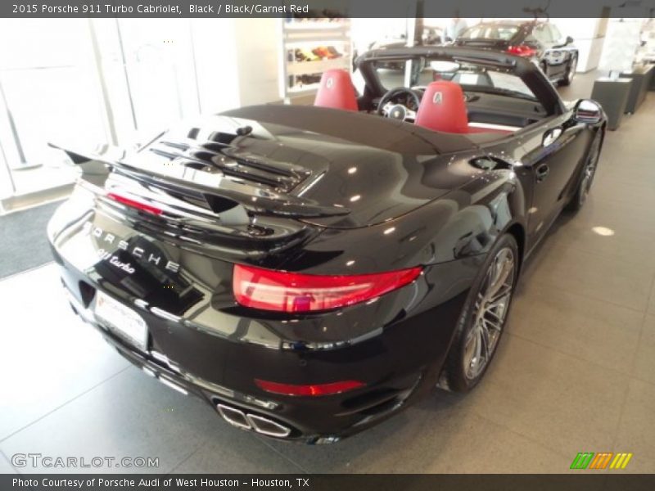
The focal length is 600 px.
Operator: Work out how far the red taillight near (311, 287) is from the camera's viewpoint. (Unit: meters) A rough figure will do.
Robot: Approximately 1.9 m.
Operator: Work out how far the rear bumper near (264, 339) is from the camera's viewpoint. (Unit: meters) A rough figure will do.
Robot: Approximately 1.8 m.
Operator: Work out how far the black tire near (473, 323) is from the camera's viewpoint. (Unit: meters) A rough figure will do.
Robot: Approximately 2.4 m.
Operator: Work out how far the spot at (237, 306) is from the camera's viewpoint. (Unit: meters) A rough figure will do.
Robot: Approximately 1.9 m.
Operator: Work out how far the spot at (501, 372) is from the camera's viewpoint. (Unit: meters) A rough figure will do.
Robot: Approximately 2.9 m.
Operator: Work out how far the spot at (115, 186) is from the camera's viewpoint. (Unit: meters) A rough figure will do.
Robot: Approximately 2.2 m.
